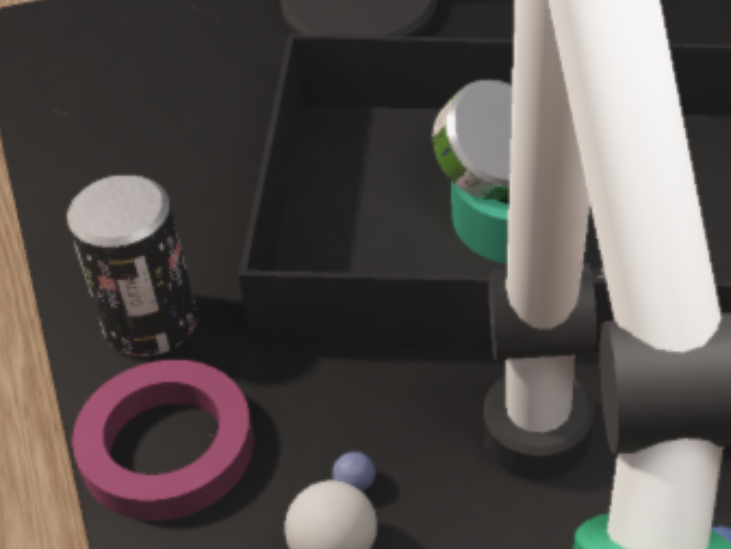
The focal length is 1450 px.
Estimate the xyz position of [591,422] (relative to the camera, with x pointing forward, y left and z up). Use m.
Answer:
(0.950, -0.149, -0.098)

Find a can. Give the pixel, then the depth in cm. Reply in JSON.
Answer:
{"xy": [133, 263], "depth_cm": 98.3}

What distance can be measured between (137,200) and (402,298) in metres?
0.19

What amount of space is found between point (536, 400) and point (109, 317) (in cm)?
30.9

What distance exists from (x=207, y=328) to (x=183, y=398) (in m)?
0.07

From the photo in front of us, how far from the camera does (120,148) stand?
120.8 centimetres

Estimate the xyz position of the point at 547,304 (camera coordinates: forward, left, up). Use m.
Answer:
(0.835, -0.105, -0.018)

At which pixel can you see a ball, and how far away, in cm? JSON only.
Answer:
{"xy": [330, 526], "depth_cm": 88.9}

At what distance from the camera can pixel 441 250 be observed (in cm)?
110.3

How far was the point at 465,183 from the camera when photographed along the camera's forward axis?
105.1cm

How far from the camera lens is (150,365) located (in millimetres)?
1021

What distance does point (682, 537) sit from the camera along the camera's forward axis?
591mm

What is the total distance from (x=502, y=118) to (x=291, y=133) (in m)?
0.20

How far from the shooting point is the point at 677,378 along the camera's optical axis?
22.53 inches

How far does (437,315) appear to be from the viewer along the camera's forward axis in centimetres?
101.5

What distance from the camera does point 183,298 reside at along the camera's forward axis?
103.8cm
